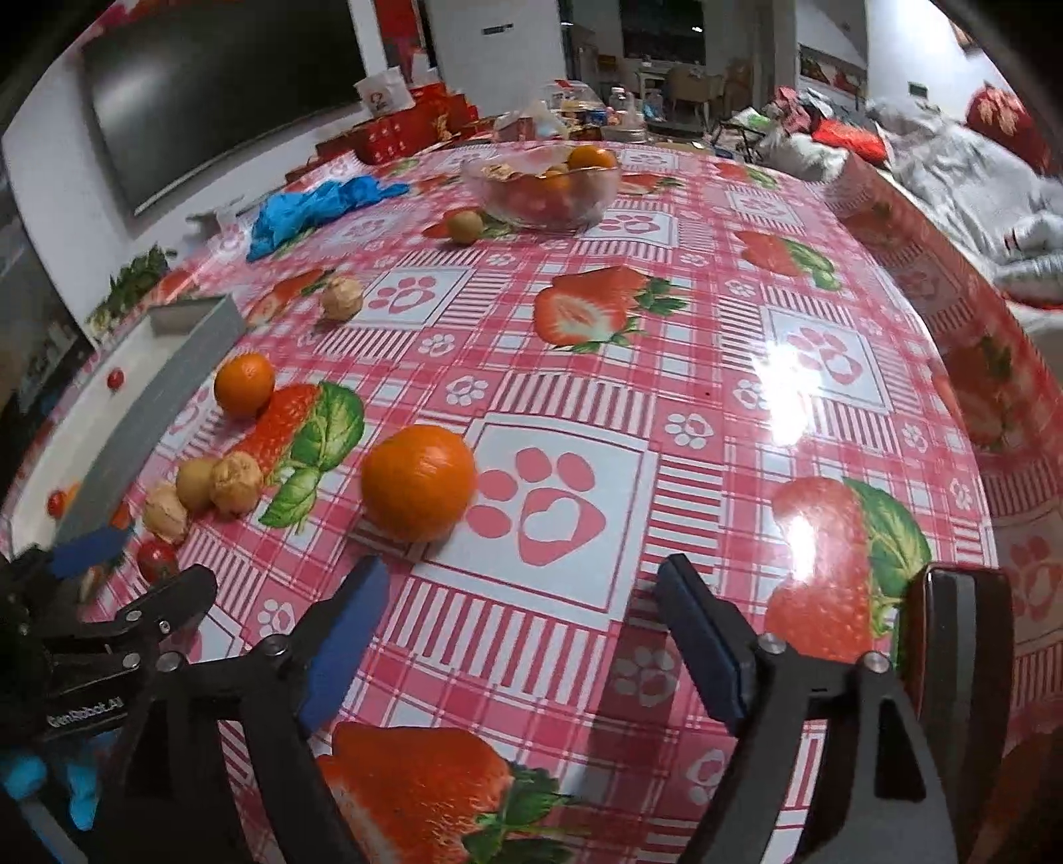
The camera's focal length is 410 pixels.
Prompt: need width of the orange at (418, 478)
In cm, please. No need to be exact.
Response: The orange at (418, 478): about 4 cm.

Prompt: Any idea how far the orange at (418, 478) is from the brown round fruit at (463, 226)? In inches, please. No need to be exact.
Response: 9 in or so.

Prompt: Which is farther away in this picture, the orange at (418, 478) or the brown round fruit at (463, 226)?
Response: The brown round fruit is further away.

